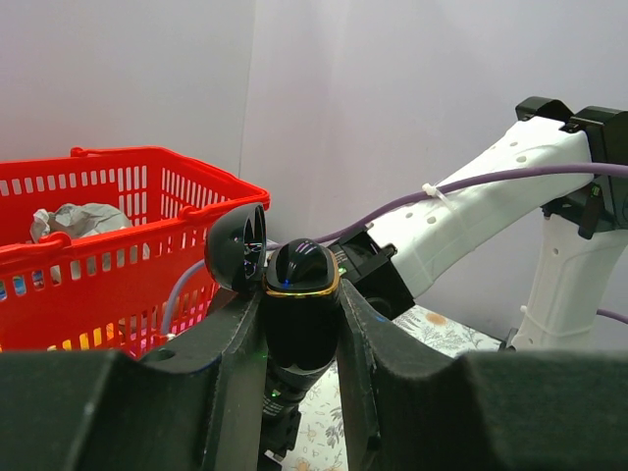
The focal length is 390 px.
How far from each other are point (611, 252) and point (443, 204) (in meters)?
0.189

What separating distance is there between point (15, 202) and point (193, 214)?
329 mm

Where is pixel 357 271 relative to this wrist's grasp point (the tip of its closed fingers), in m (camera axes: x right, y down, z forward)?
(0.042, 0.008, 0.157)

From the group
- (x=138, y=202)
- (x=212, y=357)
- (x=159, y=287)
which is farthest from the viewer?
(x=138, y=202)

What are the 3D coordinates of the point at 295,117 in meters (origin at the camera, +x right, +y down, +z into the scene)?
(-0.025, -0.289, 0.913)

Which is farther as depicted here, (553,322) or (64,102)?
(64,102)

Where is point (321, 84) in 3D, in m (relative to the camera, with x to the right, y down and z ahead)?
(0.033, -0.343, 0.853)

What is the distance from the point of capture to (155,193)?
0.741m

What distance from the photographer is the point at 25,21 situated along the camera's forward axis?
22.17 inches

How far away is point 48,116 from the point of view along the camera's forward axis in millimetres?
627

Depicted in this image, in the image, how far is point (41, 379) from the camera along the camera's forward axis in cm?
3.2

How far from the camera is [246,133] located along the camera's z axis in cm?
100.8

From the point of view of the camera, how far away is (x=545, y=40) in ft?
2.006

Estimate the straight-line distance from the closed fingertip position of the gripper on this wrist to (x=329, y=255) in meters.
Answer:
0.034

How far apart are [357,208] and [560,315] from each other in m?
0.533

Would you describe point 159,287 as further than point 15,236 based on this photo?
No

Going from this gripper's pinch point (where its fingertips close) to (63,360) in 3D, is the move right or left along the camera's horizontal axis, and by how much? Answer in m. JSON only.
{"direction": "left", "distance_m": 0.020}

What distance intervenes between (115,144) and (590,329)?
2.631 feet

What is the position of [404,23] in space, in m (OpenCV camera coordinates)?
(0.186, -0.408, 0.721)

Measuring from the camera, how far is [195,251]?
0.508 m

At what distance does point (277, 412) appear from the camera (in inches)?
13.75

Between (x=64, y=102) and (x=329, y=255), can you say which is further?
(x=64, y=102)

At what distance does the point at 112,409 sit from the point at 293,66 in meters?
0.938

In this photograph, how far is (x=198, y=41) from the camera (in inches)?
31.91

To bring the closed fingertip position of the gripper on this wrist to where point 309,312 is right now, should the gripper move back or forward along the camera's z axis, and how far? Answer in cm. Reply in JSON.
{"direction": "back", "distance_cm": 4.2}

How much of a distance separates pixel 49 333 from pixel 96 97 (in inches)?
18.16

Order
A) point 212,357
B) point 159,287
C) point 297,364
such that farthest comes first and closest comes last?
1. point 159,287
2. point 297,364
3. point 212,357
